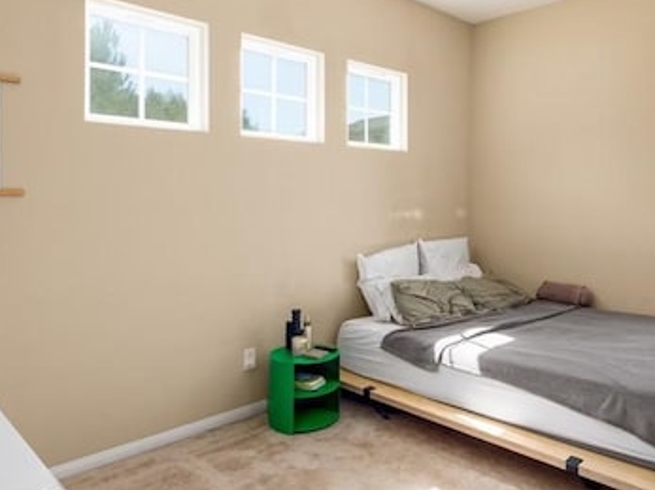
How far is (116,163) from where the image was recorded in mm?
2918

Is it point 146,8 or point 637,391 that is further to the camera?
point 146,8

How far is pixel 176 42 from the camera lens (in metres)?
3.17

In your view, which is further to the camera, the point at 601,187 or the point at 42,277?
the point at 601,187

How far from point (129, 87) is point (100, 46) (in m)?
0.23

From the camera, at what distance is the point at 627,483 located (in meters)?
2.07

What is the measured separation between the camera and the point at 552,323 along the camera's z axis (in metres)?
3.39

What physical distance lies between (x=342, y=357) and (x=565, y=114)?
249 centimetres

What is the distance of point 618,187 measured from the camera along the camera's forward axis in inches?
146

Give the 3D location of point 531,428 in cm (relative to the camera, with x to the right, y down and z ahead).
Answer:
(97, 87, 254)

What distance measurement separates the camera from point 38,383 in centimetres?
279

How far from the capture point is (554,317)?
3.54 m

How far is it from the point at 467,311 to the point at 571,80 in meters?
2.00

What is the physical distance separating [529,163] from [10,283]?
3531 mm

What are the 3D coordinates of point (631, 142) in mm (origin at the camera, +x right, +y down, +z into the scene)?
(2193, -738, 3620)

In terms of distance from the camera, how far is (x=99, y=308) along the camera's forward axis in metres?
2.92

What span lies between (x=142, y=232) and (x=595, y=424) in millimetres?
2374

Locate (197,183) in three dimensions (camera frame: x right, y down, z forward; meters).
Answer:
(-0.69, -0.35, 3.17)

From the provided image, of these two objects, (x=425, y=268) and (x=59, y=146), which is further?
(x=425, y=268)

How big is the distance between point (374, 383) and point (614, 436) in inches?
58.4

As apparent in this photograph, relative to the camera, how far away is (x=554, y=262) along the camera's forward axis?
417 centimetres

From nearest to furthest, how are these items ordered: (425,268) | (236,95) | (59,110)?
(59,110)
(236,95)
(425,268)

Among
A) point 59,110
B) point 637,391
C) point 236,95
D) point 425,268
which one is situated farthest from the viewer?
point 425,268
